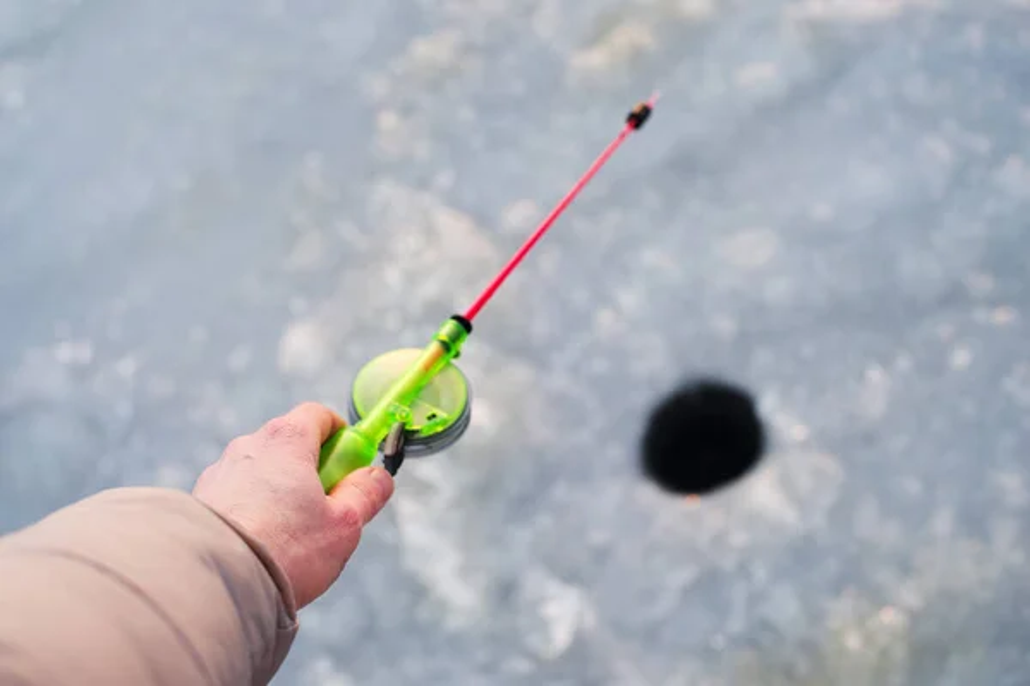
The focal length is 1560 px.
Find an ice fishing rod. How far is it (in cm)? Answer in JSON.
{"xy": [431, 374], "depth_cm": 81.1}
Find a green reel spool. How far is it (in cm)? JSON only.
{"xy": [424, 410], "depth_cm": 80.8}
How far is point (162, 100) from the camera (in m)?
1.160
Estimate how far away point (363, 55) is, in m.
1.179
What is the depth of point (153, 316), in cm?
102.2
